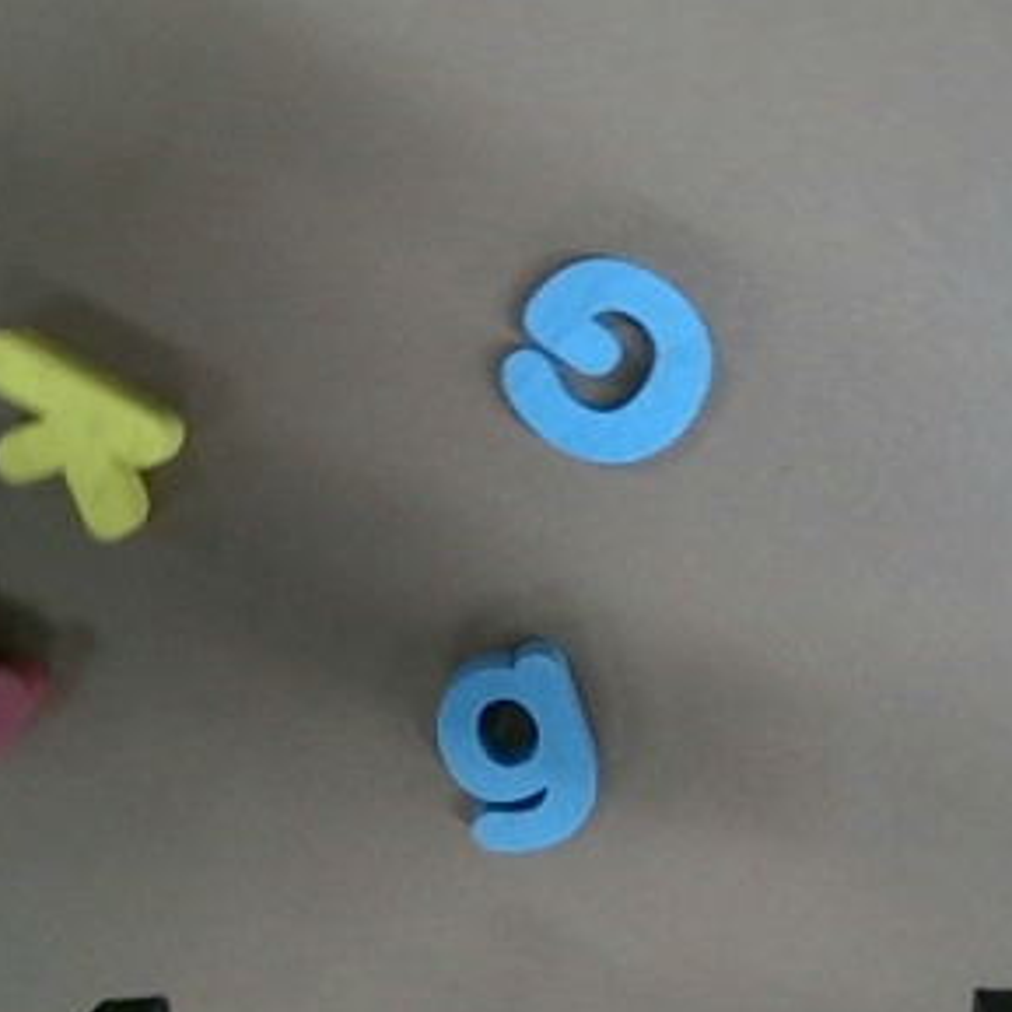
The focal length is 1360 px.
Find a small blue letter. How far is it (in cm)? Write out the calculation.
Position in the image: (590, 292)
Edge pixels: (524, 319), (702, 409)
Span in pixels = √((702 - 524)² + (409 - 319)²) = 199 px
Real span ≈ 3.1 cm
Distance = focal length · real span / span in pixels = 1360 · 3.1 / 199 = 21.2 cm
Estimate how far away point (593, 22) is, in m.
0.213
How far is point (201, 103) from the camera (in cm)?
21.6
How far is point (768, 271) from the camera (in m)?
0.220
